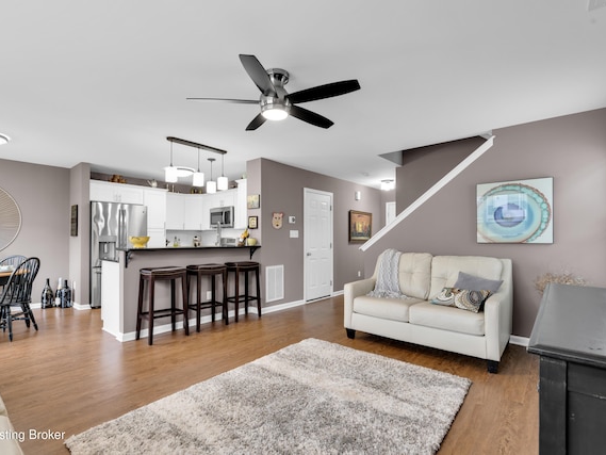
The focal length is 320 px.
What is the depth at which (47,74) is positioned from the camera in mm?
2302

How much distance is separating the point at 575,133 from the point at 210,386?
4240 mm

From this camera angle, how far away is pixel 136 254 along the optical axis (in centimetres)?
367

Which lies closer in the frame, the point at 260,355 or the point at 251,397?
the point at 251,397

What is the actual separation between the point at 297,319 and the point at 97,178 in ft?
14.5

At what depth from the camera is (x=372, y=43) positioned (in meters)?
2.08

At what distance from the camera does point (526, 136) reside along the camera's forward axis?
11.9 ft

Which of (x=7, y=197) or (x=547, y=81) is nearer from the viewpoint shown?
(x=547, y=81)

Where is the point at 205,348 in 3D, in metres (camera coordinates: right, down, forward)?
(-1.04, 1.28, 3.30)

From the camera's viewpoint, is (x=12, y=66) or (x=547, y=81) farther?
(x=547, y=81)

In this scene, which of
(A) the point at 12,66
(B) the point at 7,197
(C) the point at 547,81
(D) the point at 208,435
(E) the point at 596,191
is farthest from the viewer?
(B) the point at 7,197

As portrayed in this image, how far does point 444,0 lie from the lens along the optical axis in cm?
172

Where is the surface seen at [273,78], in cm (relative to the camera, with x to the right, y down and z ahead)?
(-23, -112, 237)

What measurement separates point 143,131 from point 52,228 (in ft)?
10.4

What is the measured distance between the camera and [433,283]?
375cm

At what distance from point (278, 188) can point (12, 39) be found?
3.64 m

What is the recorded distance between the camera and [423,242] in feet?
14.1

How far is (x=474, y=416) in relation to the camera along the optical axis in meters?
2.17

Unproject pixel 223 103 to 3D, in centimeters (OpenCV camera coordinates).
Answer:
(-75, -115, 292)

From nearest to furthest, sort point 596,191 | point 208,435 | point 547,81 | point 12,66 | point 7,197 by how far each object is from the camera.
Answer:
point 208,435
point 12,66
point 547,81
point 596,191
point 7,197

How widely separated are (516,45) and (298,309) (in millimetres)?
4272

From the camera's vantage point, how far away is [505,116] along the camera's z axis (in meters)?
3.43

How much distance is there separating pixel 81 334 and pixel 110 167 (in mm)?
2938
